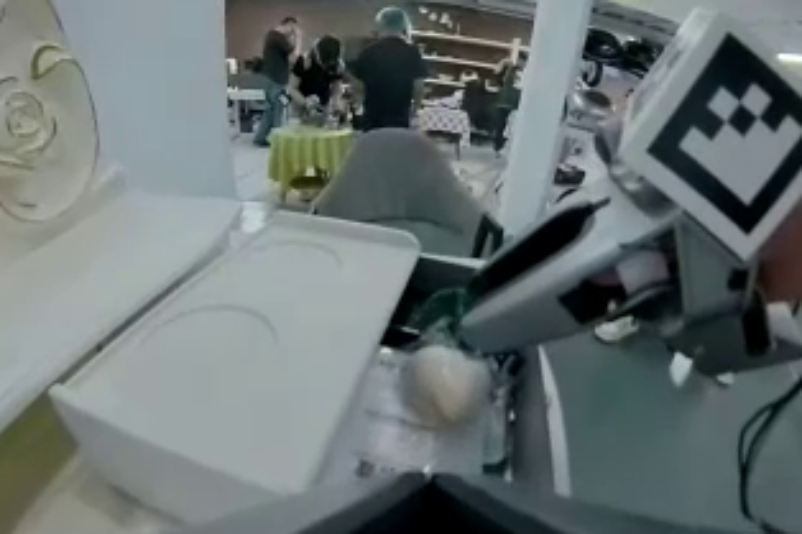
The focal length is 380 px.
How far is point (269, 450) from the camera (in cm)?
14.8
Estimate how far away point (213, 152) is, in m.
0.540
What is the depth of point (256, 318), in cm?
22.9
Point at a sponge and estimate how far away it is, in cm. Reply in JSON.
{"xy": [443, 379], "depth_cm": 25.1}
